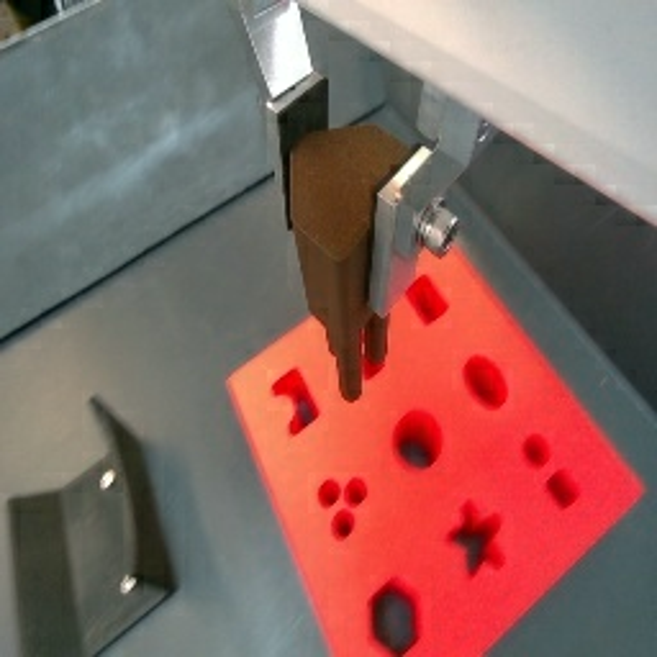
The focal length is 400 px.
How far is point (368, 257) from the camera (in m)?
0.127
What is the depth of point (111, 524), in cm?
35.1
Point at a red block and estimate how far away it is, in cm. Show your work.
Pixel: (465, 478)
Opposite edges: (296, 560), (547, 368)
Apparent span = √((547 - 296)² + (560 - 368)²) = 316 px
True span ≈ 22.6 cm
Distance from the camera = focal length × true span / apparent span = 400 × 22.6 / 316 = 28.6 cm
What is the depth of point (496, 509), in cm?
28.2
